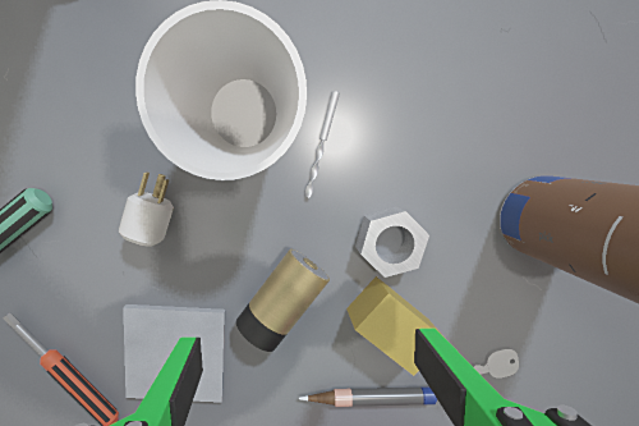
Right now, the tile near 159,339 is 148 millimetres from the gripper tips.
Right now, the block near 389,323 is 95 millimetres from the gripper tips.
Compared with the fingertips, the drill bit near 322,138 sits off to the side by 16 millimetres to the right.
To aim the arm at the charger near 147,214, jog it 91 millimetres to the left and 47 millimetres up.
Depth-wise, along the approach, the battery near 281,301 lies in front of the fingers by 74 millimetres.
The end effector points straight at the cup near 221,90 after shifting 48 millimetres to the left and 121 millimetres up.
